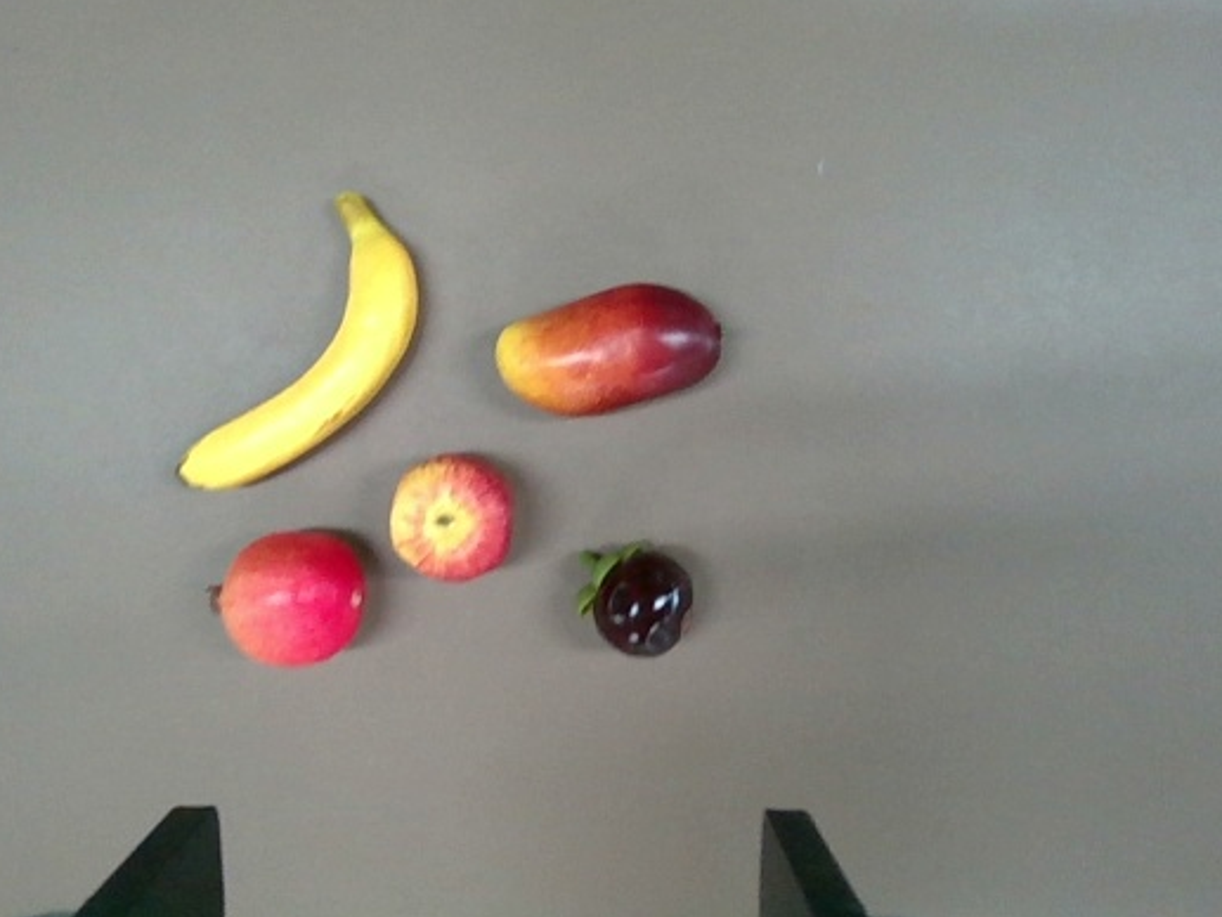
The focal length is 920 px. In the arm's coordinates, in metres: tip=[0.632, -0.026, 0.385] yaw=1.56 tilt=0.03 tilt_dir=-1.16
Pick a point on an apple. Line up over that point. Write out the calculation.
Apple: pixel (455, 516)
Going straight down, the gripper lands at: (547, 550)
Error right in the picture ≈ -0.047 m
Error up in the picture ≈ 0.027 m
Picture right, in the arm's axes = (cos(yaw), sin(yaw)) = (cos(1.56), sin(1.56)) = (0.011, 1.000)
Picture up, in the arm's axes = (-sin(yaw), cos(yaw)) = (-1.000, 0.011)
Move = error right × picture right + error up × picture up = -0.047 × (0.011, 1.000) + 0.027 × (-1.000, 0.011) = (-0.028, -0.047) m
Target = tip + move = (0.632, -0.026) + (-0.028, -0.047) = (0.604, -0.073) m
Distance to move = √((-0.028)² + (-0.047)²) = 0.055 m
Lined up to begin with (within 0.02 m)? 0.055 ≥ 0.02, so no
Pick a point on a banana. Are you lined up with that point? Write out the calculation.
Banana: pixel (329, 369)
Going straight down, the gripper lands at: (547, 550)
Error right in the picture ≈ -0.118 m
Error up in the picture ≈ 0.108 m
Picture right, in the arm's axes = (cos(yaw), sin(yaw)) = (cos(1.56), sin(1.56)) = (0.011, 1.000)
Picture up, in the arm's axes = (-sin(yaw), cos(yaw)) = (-1.000, 0.011)
Move = error right × picture right + error up × picture up = -0.118 × (0.011, 1.000) + 0.108 × (-1.000, 0.011) = (-0.109, -0.117) m
Target = tip + move = (0.632, -0.026) + (-0.109, -0.117) = (0.523, -0.143) m
Distance to move = √((-0.109)² + (-0.117)²) = 0.160 m
Lined up (within 0.02 m)? 0.160 ≥ 0.02, so no
